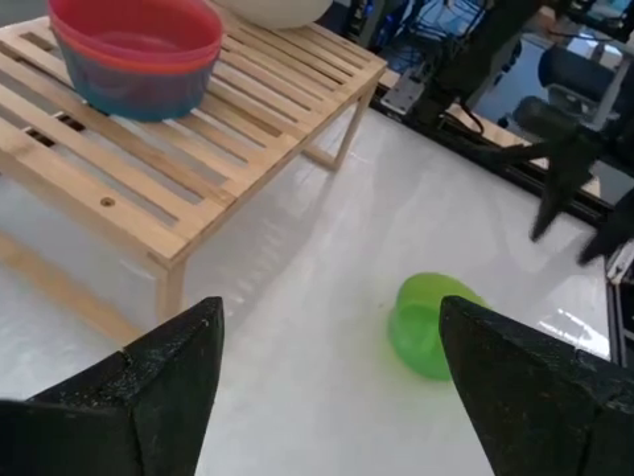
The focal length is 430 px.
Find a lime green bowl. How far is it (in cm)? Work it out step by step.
Location: (415, 315)
Edges: (409, 367), (452, 277)
Size in the image = √((452 − 409)² + (367 − 277)²) = 100 px
Real size ≈ 11.1 cm
Depth = focal length × real size ÷ size in the image = 430 × 11.1 ÷ 100 = 47.7 cm
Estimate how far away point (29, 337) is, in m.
0.372
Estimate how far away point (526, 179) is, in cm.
76.7
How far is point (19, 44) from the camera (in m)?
0.342
